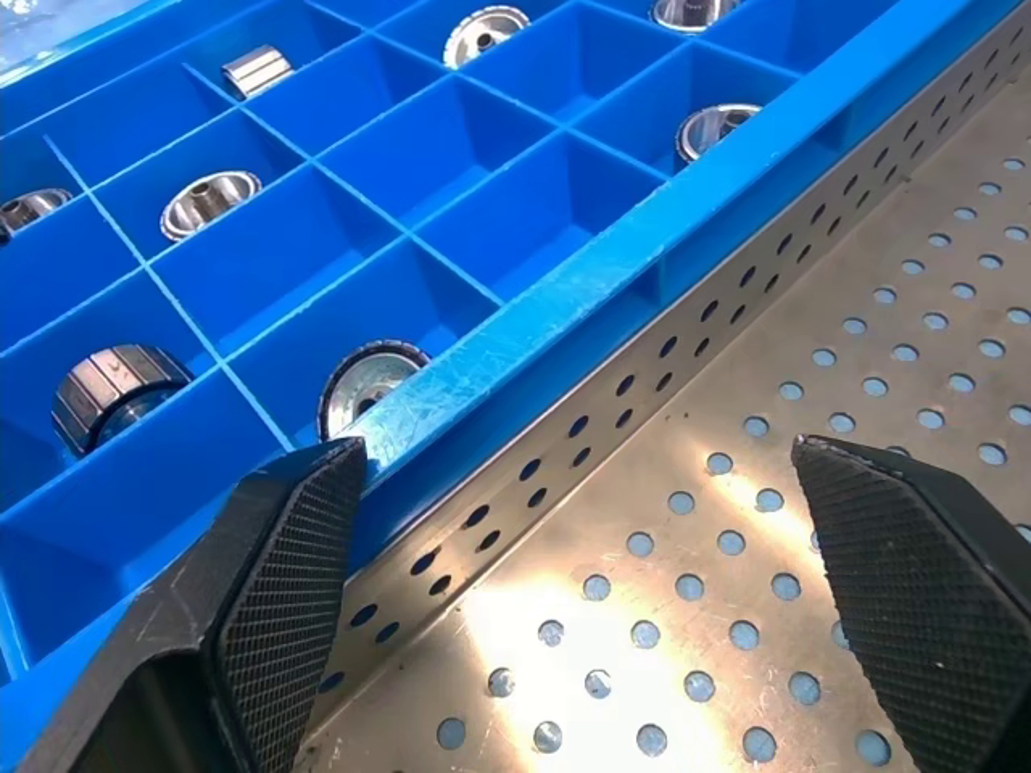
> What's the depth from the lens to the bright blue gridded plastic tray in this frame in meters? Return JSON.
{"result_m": 0.186}
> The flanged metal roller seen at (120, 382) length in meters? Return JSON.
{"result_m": 0.032}
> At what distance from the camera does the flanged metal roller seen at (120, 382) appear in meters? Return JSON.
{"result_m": 0.154}
